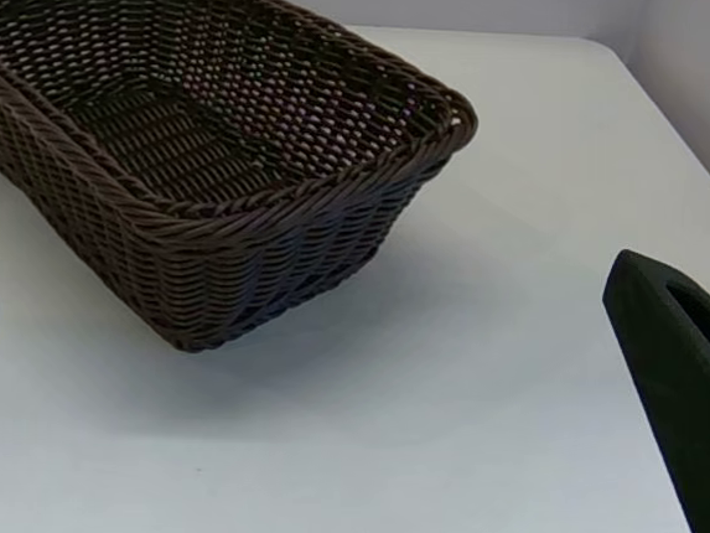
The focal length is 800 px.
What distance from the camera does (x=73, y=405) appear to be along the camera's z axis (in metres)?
0.351

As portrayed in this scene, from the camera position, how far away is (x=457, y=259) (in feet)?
1.572

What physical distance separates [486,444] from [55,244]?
259 mm

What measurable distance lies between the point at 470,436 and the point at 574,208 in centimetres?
21.8

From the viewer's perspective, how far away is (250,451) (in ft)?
1.135

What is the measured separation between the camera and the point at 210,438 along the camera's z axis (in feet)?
1.144

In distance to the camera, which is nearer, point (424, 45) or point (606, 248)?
point (606, 248)

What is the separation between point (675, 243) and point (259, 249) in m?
0.289

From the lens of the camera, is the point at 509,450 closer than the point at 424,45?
Yes

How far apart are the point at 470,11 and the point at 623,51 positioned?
149mm

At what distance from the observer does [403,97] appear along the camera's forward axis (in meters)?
0.433

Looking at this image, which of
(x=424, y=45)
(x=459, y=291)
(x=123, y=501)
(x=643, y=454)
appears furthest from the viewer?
(x=424, y=45)

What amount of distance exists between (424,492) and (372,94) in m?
0.215

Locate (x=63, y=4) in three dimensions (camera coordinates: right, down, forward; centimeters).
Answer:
(-18.8, -17.0, 50.2)

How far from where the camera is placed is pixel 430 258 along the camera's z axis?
47.6 centimetres

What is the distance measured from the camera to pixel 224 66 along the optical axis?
519mm

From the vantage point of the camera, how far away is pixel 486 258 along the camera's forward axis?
0.482 meters

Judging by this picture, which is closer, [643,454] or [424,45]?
[643,454]

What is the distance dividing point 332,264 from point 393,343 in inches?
2.00

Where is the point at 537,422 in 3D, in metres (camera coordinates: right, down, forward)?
(0.082, 0.073, 0.385)

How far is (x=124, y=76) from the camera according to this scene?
550 millimetres

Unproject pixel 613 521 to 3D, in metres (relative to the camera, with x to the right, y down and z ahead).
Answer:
(0.105, 0.106, 0.345)

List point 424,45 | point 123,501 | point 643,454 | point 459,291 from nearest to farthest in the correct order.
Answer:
point 123,501 → point 643,454 → point 459,291 → point 424,45
